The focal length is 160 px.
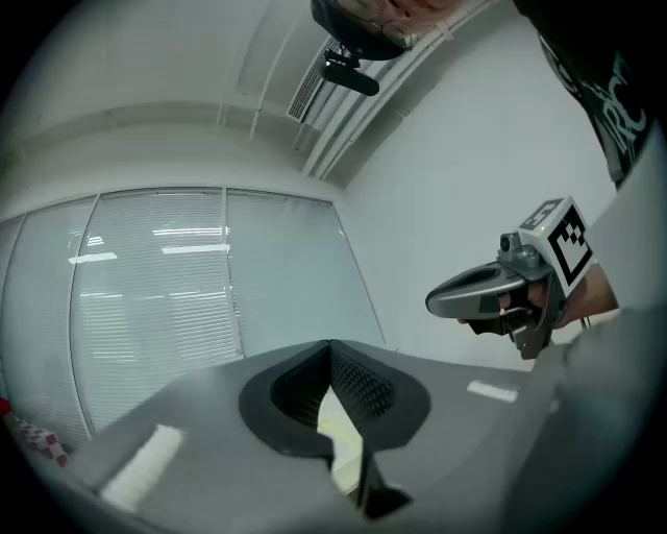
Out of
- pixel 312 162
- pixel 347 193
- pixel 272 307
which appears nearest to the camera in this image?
pixel 272 307

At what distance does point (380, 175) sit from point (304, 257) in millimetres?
1142

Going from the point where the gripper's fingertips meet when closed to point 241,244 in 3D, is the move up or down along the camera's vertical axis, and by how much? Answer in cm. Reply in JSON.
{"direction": "up", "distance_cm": 19.8}

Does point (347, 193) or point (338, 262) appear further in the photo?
point (347, 193)

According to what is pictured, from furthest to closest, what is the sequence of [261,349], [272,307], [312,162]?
[312,162] → [272,307] → [261,349]

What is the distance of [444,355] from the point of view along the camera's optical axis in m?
0.98

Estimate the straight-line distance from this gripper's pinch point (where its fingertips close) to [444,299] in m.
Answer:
0.12

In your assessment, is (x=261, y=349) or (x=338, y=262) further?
(x=338, y=262)

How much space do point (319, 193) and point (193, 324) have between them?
60.39 inches

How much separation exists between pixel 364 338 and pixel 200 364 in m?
1.10

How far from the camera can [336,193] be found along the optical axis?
1725mm

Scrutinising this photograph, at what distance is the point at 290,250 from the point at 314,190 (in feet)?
2.60

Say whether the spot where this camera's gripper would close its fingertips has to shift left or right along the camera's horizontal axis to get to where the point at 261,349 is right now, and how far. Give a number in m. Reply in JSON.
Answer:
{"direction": "left", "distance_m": 0.418}

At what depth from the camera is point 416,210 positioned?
119.7cm

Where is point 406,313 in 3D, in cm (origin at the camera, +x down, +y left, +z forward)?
(40.0, -61.8, 124.5)

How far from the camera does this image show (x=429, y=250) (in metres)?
1.12

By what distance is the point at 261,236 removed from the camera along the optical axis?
104.0cm

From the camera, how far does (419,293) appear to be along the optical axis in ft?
3.85

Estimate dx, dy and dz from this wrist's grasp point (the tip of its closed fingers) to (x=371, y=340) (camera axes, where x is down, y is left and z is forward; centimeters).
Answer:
(56.4, -30.1, 111.4)

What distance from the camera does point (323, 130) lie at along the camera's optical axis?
1.23 m

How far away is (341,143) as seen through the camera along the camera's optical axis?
135.2 cm

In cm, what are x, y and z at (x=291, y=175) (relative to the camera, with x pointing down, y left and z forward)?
(-92.0, 43.7, 143.0)

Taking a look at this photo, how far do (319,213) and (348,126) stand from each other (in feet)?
3.05

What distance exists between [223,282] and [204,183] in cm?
77.4

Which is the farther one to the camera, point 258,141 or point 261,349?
point 258,141

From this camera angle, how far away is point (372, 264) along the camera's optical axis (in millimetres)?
1526

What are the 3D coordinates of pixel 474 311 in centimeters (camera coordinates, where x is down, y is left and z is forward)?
(4.4, -13.8, 12.1)
